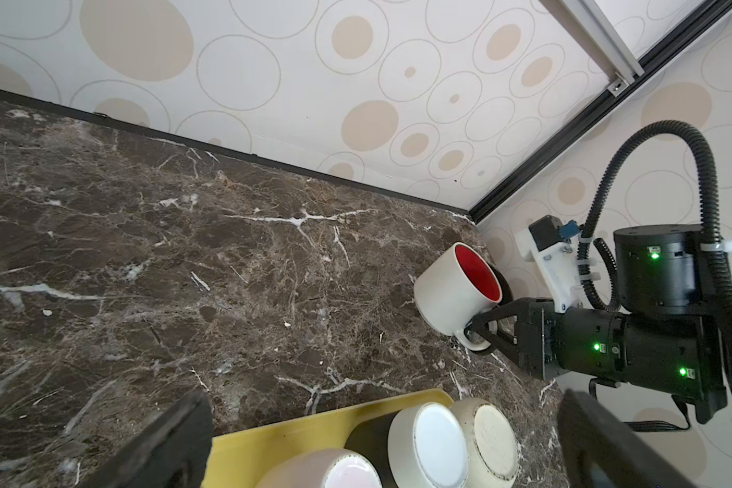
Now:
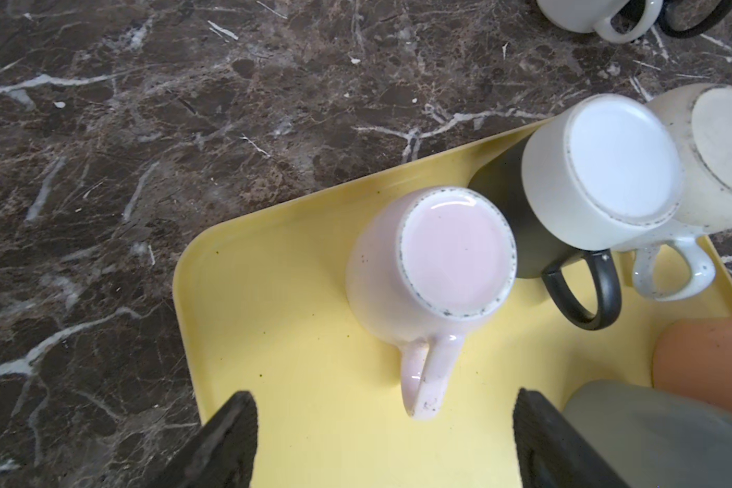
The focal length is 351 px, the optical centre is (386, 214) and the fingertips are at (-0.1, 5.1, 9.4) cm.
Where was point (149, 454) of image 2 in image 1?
out of view
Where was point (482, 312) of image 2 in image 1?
out of view
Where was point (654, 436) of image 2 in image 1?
out of view
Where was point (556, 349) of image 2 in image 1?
out of view
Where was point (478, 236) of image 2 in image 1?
out of view
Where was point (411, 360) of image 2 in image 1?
out of view
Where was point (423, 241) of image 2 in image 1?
out of view
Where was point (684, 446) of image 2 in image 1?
out of view
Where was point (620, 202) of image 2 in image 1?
[438, 475]
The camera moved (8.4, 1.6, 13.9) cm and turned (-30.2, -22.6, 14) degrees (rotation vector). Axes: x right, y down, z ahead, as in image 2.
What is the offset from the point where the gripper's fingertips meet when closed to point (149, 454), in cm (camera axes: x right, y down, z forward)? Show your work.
In image 1: out of view, so can't triangulate
Depth ≈ 19.5 cm
Right of the camera ≈ -13.2 cm
Down from the camera ≈ 12.5 cm
From the fingertips = (right, down, depth) − fingertips = (-13.2, 12.5, 19.5) − (-0.1, 5.1, 9.4) = (-13.1, 7.4, 10.1) cm
If I closed now, would that point be between the fingertips? no
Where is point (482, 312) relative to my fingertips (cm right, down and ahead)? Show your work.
In image 1: out of view, so can't triangulate
Depth ≈ 14.0 cm
Right of the camera ≈ 3.8 cm
Down from the camera ≈ 3.7 cm
From the fingertips = (right, down, depth) − fingertips = (3.8, 3.7, 14.0) − (-0.1, 5.1, 9.4) = (3.9, -1.4, 4.6) cm
If I closed now, would that point be between the fingertips? no
